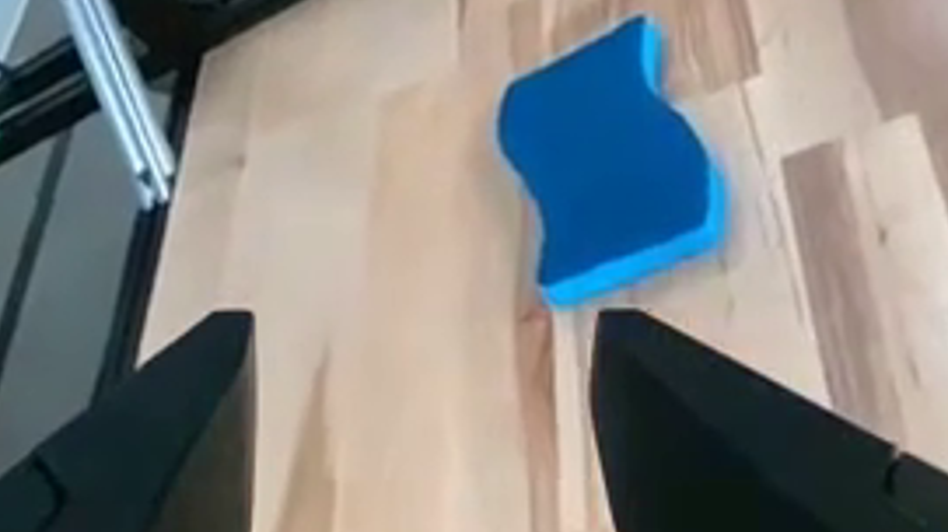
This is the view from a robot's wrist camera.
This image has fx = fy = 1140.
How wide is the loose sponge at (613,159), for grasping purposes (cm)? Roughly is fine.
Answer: 6 centimeters
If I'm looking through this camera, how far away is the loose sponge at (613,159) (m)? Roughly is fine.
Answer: 0.41 meters
